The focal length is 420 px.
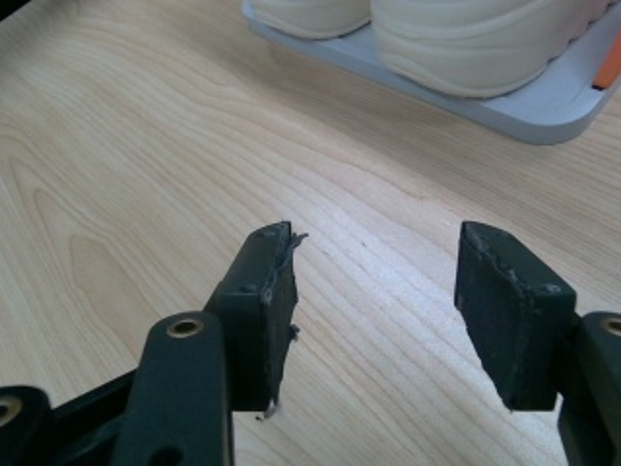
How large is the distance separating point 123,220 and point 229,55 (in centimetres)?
13.4

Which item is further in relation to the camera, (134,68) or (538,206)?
(134,68)

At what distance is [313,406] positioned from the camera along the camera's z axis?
0.521 ft

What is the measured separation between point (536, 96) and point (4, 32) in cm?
47.5

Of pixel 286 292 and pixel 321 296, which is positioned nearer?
pixel 286 292

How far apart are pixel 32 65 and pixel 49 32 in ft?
0.146

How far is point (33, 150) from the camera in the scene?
30.5 centimetres

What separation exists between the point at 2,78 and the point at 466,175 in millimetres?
392

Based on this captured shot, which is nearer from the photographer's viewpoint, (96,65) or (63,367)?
(63,367)

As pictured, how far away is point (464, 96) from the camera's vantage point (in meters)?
0.188

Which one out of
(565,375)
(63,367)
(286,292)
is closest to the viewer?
(565,375)

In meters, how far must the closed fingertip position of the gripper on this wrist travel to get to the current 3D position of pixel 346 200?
0.093

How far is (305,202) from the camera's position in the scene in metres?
0.208

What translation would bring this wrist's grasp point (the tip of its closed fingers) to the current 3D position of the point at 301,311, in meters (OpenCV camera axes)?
(-0.021, 0.027, 0.069)

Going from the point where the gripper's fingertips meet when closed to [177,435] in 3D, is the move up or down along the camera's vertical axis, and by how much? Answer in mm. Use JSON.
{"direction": "down", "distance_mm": 18}

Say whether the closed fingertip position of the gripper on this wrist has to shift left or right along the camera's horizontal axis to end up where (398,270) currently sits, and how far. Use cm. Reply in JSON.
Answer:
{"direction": "right", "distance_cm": 2.0}

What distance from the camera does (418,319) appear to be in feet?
0.534

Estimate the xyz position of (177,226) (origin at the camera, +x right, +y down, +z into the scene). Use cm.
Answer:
(-6.9, -0.4, 22.7)

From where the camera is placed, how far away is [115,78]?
1.051 feet

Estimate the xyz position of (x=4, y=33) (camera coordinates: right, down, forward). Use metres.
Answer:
(-0.287, -0.188, 0.419)

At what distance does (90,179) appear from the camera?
26.9 centimetres

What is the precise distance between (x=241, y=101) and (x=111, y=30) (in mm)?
181

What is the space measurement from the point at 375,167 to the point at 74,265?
0.552ft

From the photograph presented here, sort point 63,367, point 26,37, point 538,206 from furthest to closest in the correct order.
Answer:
1. point 26,37
2. point 63,367
3. point 538,206

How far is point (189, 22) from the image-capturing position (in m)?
0.332

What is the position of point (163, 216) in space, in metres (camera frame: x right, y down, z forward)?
(-0.078, -0.009, 0.234)

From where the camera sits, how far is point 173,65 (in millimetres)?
306
